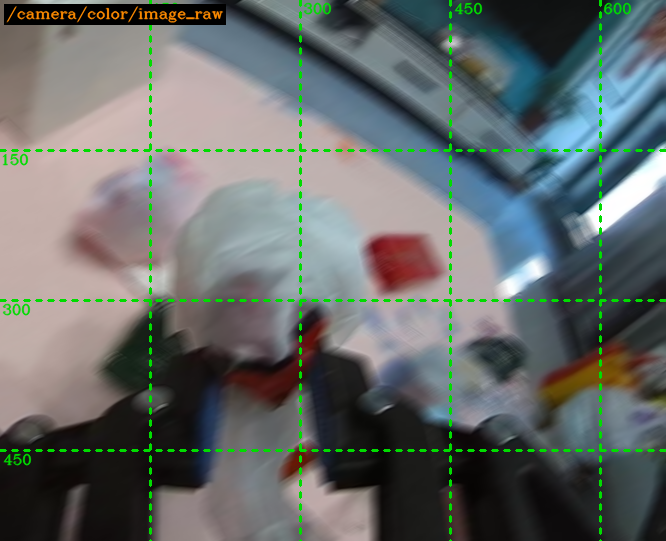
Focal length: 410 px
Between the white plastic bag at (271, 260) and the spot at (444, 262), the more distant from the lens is the spot at (444, 262).
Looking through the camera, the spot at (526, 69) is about 1974mm away.
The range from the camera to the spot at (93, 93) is 278mm.
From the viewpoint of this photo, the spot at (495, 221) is 1990mm away.
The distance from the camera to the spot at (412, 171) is 1666mm.
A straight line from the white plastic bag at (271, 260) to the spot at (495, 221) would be 2089mm long.
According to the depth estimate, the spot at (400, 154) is 1683mm from the camera.
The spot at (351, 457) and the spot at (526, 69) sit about 2506mm from each other.
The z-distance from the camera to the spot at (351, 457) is 72mm.
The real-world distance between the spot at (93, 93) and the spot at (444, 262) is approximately 447mm.
